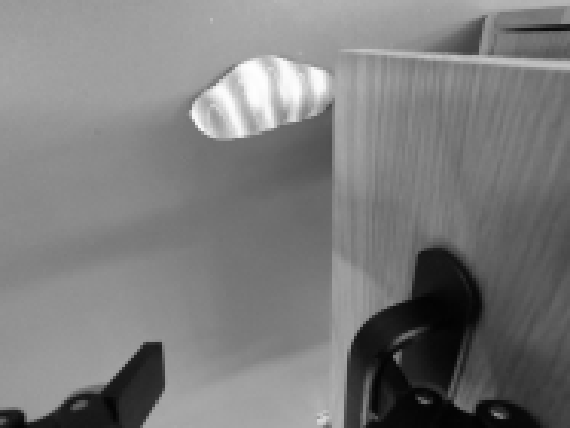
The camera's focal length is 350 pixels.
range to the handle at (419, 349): 14 centimeters
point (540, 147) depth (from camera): 9 centimeters
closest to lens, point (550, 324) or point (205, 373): point (550, 324)
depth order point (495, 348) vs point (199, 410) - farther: point (199, 410)
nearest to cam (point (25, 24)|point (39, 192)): point (25, 24)
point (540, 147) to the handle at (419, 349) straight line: 9 centimeters
